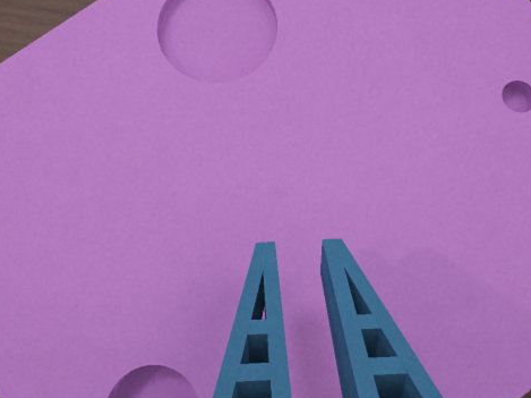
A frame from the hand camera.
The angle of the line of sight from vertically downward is 10 deg.
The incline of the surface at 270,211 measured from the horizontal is 0 deg.
